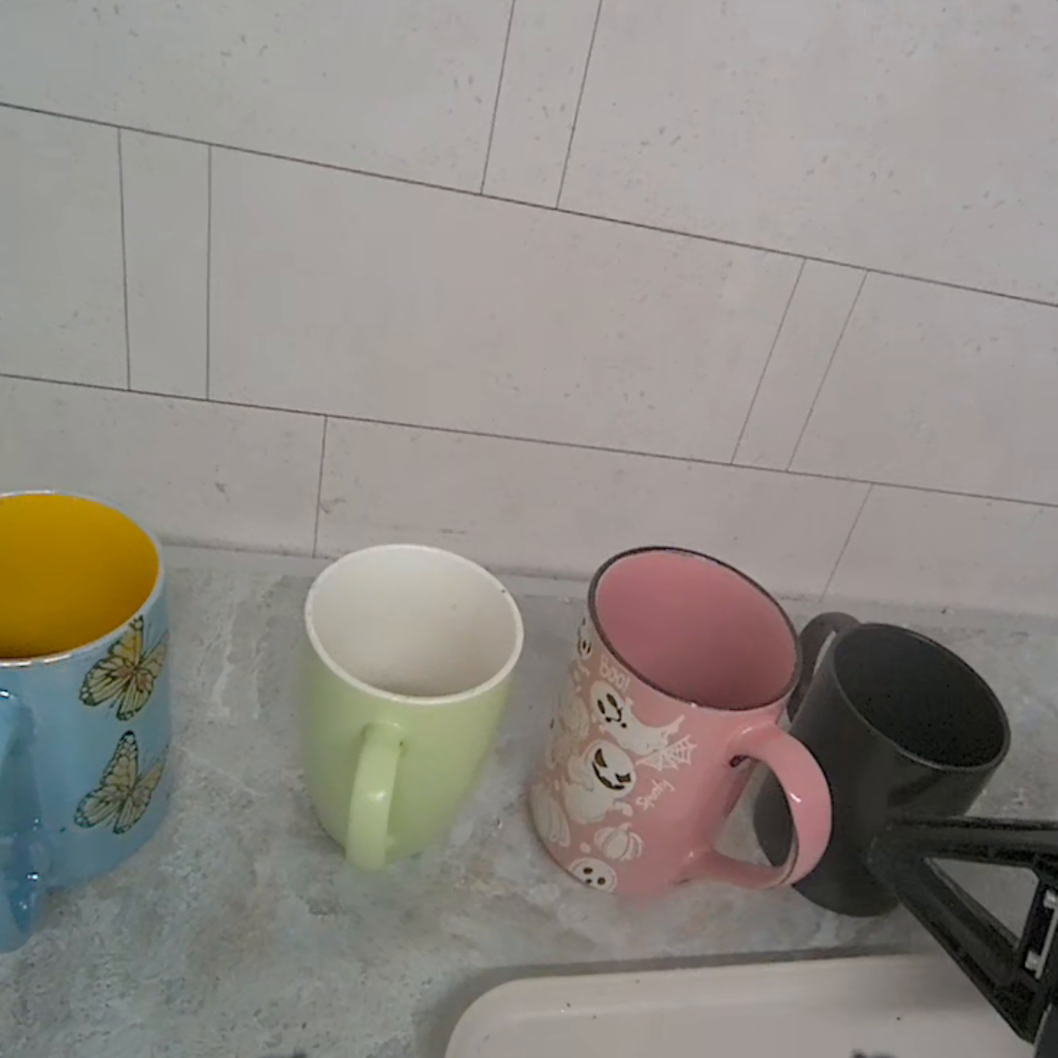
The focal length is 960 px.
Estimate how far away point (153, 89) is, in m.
0.414
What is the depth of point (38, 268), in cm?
45.0
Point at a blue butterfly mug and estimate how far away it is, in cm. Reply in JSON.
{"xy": [29, 582], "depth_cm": 36.0}
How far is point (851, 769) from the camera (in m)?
0.401
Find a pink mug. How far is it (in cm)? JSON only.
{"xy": [689, 649], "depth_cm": 42.2}
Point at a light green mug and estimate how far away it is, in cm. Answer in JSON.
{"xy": [411, 624], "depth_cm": 40.3}
